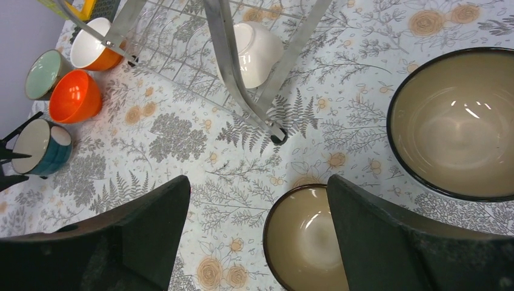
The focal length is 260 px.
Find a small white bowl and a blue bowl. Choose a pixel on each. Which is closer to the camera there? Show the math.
Small white bowl: pixel (259, 45), depth: about 32.0 cm
Blue bowl: pixel (43, 142), depth: about 49.0 cm
Compare the depths: 32.0 < 49.0
Closer to the camera: small white bowl
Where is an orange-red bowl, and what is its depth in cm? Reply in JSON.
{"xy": [76, 99], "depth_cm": 53.6}
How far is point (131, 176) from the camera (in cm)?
46.0
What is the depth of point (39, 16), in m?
0.710
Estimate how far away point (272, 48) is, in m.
0.328
